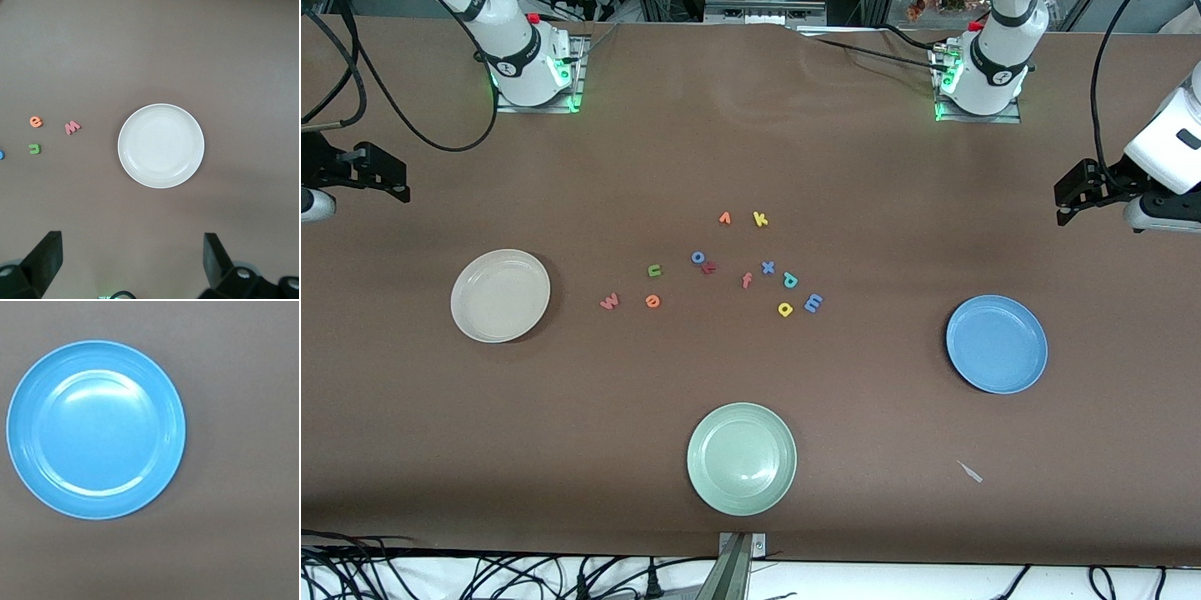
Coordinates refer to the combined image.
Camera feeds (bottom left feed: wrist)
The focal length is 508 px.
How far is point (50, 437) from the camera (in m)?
0.576
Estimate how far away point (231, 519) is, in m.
0.585
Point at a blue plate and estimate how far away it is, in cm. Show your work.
Location: (97, 429)
Edge pixels: (5, 430), (186, 430)
Apparent size = 186 - 5 = 181 px
Real size: about 20.0 cm
Depth = focal length * real size / apparent size = 508 * 20.0 / 181 = 56.1 cm
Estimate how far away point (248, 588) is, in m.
0.589
